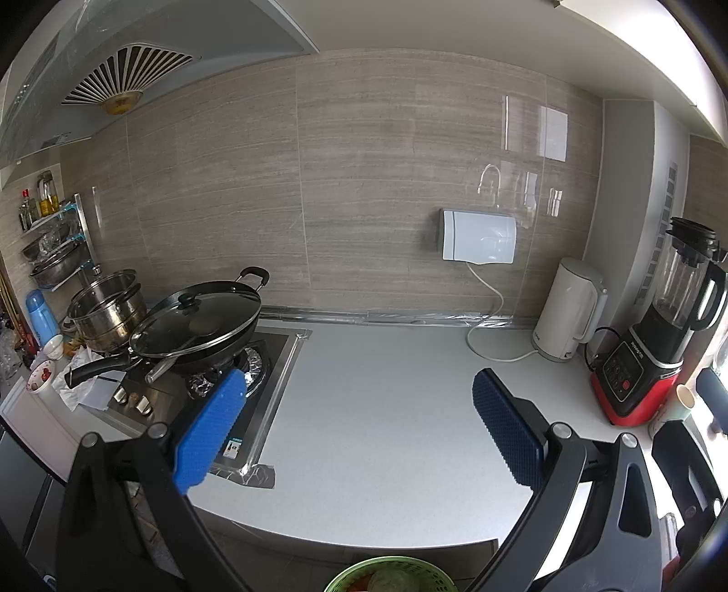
Prompt: Taking 25 cm as the threshold, is the point at (223, 187) beyond it from the camera? Answer yes or no.
Response: Yes.

Prompt: How far is the point at (323, 273) from where the picture was taken, in centimetres? Digits only.
Response: 73.9

Prompt: Which is closest to the camera between the point at (371, 407) and the point at (497, 415)?
Response: point at (497, 415)

Prompt: Give me the range from the camera to the point at (585, 284). (in centimetres) Digits only.
Response: 49.1

